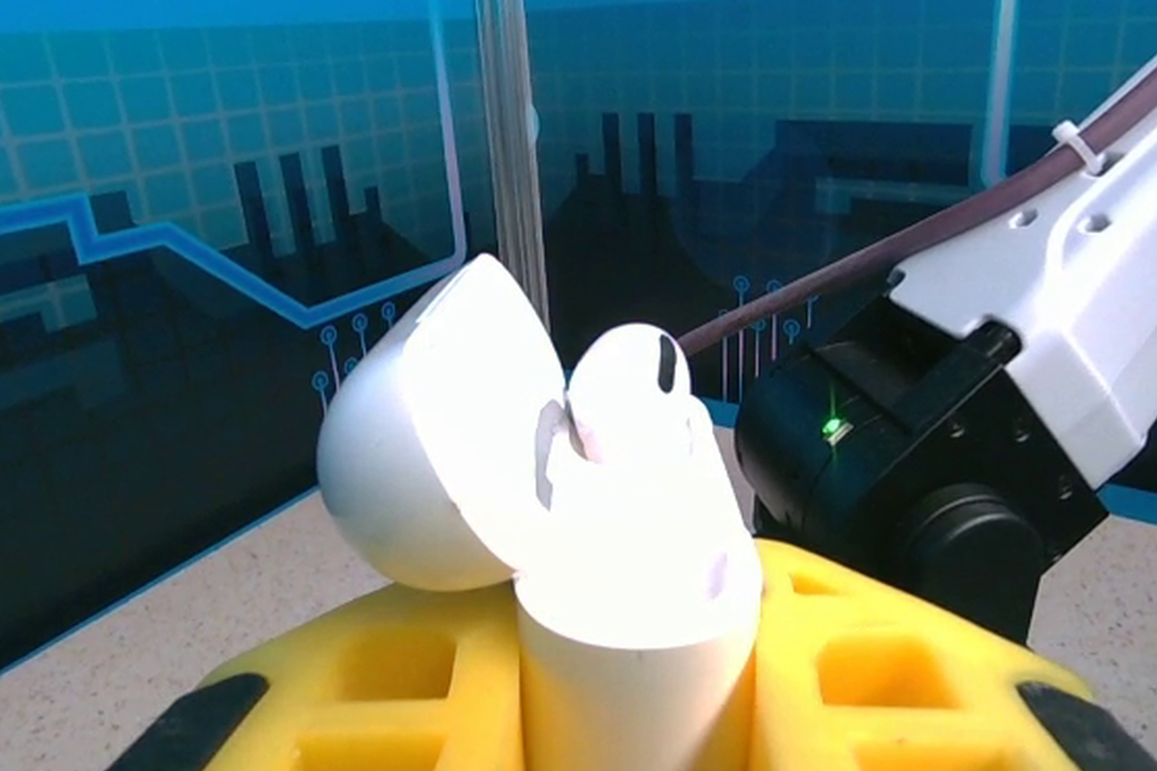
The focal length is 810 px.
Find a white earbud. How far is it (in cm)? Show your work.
Pixel: (630, 389)
Edge pixels: (568, 394), (690, 394)
Size in pixels = 690 − 568 = 122 px
True size ≈ 1.4 cm
Depth = focal length × true size ÷ size in pixels = 810 × 1.4 ÷ 122 = 9.3 cm
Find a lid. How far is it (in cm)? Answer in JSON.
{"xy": [441, 424], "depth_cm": 6.1}
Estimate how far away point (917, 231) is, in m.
0.226
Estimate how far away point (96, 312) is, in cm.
58.0
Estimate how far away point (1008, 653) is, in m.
0.064
